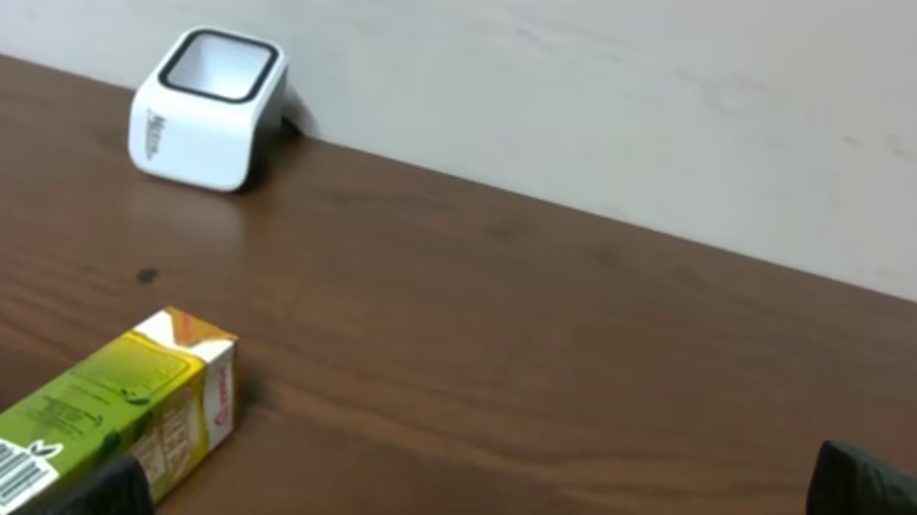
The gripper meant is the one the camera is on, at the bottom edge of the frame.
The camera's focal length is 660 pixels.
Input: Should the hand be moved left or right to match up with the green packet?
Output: Left.
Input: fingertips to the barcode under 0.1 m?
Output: Nope.
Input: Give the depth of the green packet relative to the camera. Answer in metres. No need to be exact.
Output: 0.23 m.
